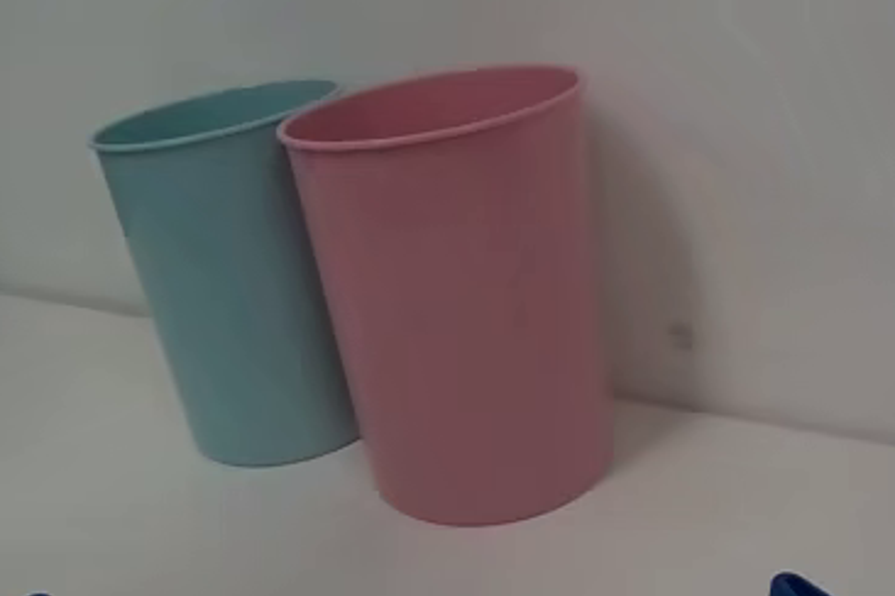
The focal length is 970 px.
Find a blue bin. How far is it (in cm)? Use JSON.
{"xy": [235, 277], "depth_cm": 57.5}
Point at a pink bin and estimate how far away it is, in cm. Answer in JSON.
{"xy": [463, 287], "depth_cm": 47.3}
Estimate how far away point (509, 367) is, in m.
0.493
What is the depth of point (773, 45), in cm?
48.6
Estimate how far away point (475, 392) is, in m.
0.499
